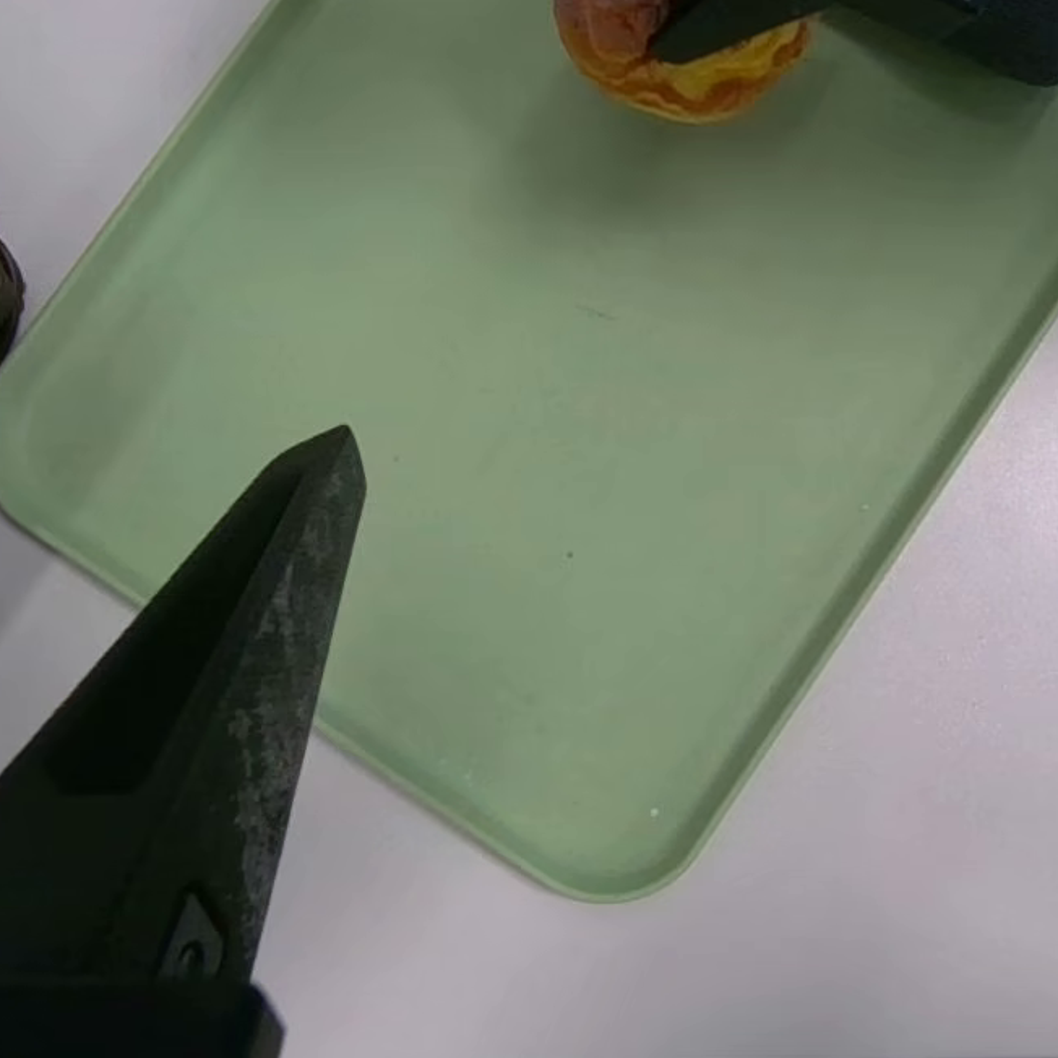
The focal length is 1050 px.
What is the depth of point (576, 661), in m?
0.342
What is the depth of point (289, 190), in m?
0.349
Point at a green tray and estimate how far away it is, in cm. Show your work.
Pixel: (658, 335)
Opposite edges: (270, 6), (952, 463)
Size in the image = sqrt((952 - 270)^2 + (463 - 6)^2) = 821 px
Real size: about 27.4 cm
Depth = focal length * real size / size in the image = 1050 * 27.4 / 821 = 35.0 cm
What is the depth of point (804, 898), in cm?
34.2
